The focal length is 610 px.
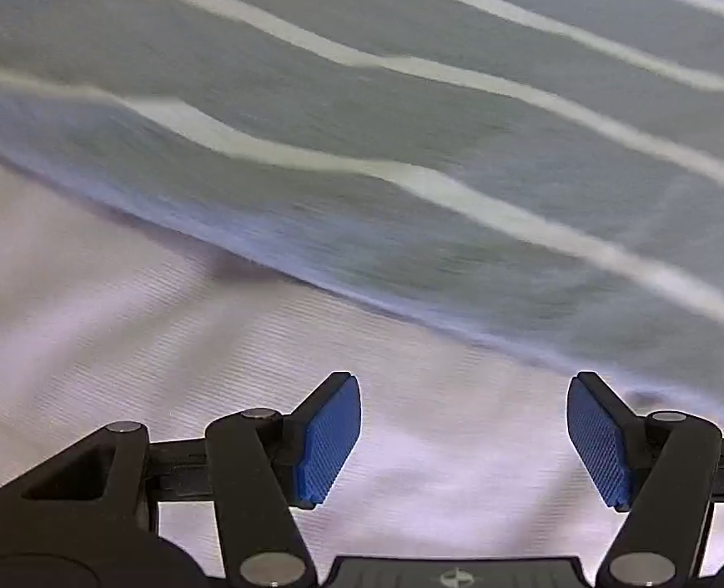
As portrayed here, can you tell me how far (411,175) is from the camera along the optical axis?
246 millimetres

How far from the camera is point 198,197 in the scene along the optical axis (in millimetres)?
236

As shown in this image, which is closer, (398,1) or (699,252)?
(699,252)

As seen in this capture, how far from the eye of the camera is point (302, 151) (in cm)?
24.7

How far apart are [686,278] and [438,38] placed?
161mm

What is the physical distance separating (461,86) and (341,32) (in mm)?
64

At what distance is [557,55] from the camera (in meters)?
0.284

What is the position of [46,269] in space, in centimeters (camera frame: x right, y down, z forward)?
(-12.5, -0.7, 22.4)

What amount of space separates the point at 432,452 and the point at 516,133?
14.0 centimetres

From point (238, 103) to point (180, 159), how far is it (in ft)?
0.119

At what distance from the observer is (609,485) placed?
9.4cm

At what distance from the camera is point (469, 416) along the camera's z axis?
0.211m

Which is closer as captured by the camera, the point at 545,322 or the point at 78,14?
the point at 545,322

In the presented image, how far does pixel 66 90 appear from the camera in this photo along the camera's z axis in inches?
9.95

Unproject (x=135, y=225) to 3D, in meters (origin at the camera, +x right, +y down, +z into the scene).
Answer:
(-0.089, -0.025, 0.233)

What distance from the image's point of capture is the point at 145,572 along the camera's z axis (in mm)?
58

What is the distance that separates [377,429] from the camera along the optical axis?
0.209 m

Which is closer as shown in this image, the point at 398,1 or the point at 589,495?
the point at 589,495

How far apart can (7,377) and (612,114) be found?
0.285m

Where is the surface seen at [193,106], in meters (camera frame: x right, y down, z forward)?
(-0.074, -0.078, 0.254)

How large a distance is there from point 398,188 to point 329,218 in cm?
3.1
